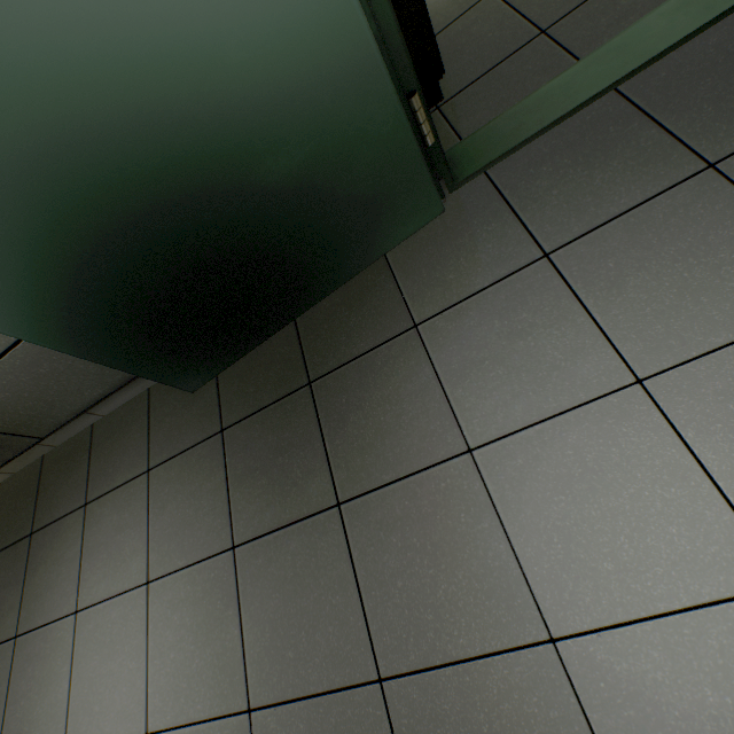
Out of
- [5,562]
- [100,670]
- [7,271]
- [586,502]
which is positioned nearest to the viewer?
[586,502]

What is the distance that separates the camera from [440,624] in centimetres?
103

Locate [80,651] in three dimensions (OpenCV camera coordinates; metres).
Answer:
(-1.28, 1.27, 1.64)

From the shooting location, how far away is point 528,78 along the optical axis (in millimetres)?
1530

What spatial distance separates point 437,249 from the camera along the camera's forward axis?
4.79ft

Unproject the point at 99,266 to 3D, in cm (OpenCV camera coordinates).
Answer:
(-83, -31, 114)

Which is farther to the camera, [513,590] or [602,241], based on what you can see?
[602,241]

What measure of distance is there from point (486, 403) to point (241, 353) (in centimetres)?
112

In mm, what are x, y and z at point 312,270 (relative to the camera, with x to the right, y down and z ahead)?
(-217, -385, 1459)

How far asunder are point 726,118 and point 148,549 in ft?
8.75

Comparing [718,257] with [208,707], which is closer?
[718,257]

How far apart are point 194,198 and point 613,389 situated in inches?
52.1

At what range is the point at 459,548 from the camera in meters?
1.08

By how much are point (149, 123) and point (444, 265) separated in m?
1.00

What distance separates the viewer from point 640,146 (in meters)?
1.22

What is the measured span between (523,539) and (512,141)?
142 centimetres

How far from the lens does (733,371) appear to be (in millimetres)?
922

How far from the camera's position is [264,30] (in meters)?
0.84

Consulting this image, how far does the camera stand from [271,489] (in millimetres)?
1451

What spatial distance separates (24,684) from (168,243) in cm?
221

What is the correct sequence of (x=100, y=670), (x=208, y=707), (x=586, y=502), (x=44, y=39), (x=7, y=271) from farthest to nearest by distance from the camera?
(x=100, y=670) → (x=208, y=707) → (x=7, y=271) → (x=586, y=502) → (x=44, y=39)

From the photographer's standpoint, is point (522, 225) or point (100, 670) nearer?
point (522, 225)

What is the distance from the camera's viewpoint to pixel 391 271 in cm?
153
